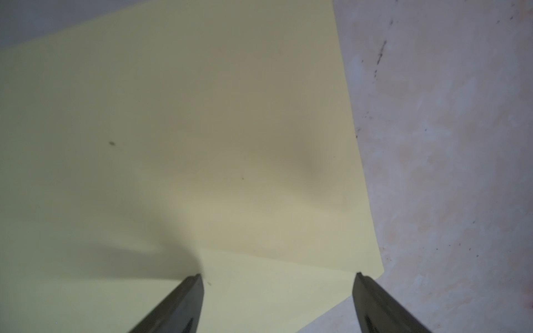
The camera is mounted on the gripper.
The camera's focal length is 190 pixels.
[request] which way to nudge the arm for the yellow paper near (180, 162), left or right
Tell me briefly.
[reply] Confirmed: left.
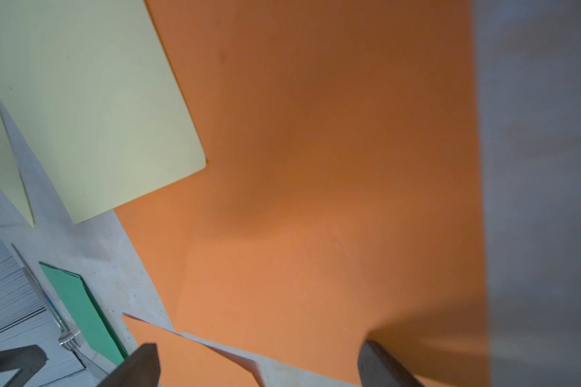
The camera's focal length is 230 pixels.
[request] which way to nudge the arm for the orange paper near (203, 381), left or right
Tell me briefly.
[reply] Confirmed: left.
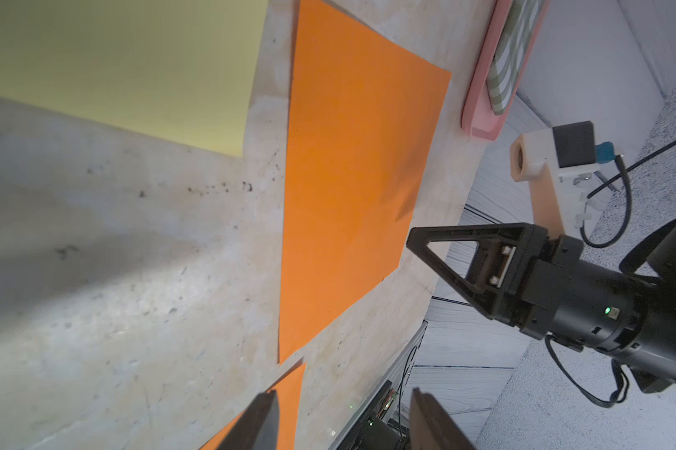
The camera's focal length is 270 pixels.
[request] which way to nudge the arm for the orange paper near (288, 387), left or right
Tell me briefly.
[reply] Confirmed: left.
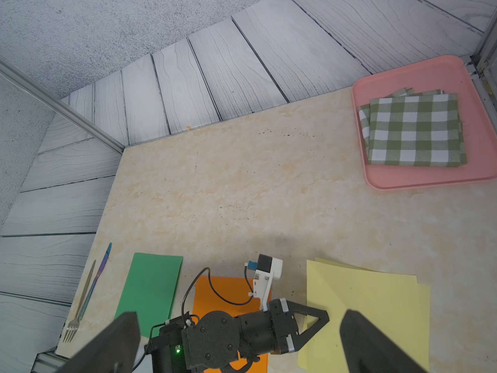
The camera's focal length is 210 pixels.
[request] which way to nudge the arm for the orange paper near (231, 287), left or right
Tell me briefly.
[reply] Confirmed: left.
